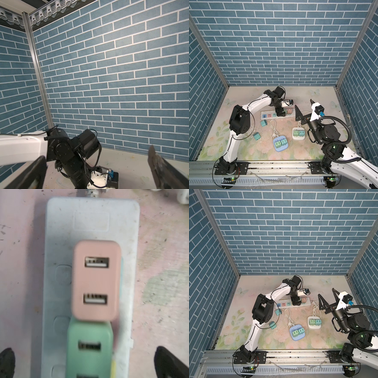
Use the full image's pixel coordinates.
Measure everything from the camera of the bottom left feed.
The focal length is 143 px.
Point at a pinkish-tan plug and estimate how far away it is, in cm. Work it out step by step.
Pixel: (95, 281)
Edge pixels: (71, 279), (120, 281)
Apparent size = sqrt((120 - 71)^2 + (281 - 279)^2) = 49 px
True size ≈ 2.6 cm
Depth = focal length * true size / apparent size = 143 * 2.6 / 49 = 7.6 cm
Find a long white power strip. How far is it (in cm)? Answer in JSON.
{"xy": [92, 219], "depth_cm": 11.6}
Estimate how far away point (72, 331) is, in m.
0.079
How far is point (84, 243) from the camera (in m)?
0.076
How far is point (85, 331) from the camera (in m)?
0.079
